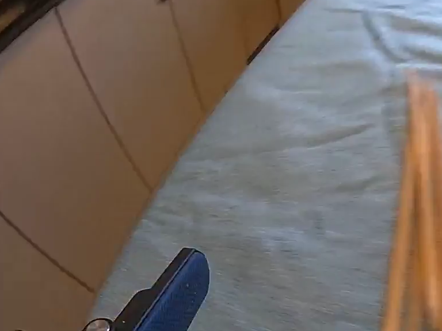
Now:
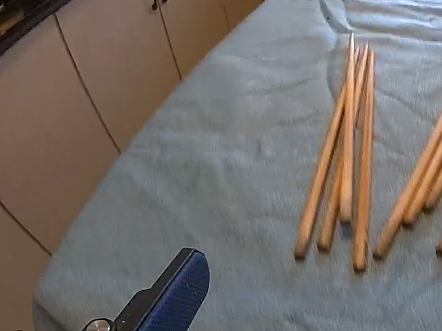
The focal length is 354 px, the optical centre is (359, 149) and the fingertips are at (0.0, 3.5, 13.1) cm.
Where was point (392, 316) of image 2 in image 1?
out of view
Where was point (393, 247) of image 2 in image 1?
out of view
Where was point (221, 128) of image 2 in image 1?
[269, 191]
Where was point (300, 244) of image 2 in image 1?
out of view
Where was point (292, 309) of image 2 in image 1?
out of view
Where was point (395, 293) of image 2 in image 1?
out of view
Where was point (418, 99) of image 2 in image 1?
out of view
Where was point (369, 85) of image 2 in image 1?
[440, 141]
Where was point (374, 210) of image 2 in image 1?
out of view
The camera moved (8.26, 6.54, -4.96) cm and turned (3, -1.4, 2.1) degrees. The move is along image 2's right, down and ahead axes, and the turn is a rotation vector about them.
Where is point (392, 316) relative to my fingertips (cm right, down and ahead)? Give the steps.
In image 1: out of view, so can't triangulate
Depth ≈ 17.4 cm
Right of the camera ≈ 1.8 cm
Down from the camera ≈ 9.0 cm
Offset = (right, down, depth) − fingertips = (1.8, 9.0, 17.4) − (0.0, 3.5, 13.1) = (1.8, 5.5, 4.3) cm
Is that point where the fingertips would close? no
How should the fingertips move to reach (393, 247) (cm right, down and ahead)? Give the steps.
In image 1: out of view, so can't triangulate
Depth ≈ 20.6 cm
Right of the camera ≈ 2.1 cm
Down from the camera ≈ 5.9 cm
Offset = (right, down, depth) − fingertips = (2.1, 5.9, 20.6) − (0.0, 3.5, 13.1) = (2.1, 2.4, 7.5) cm
Is that point where the fingertips would close? no
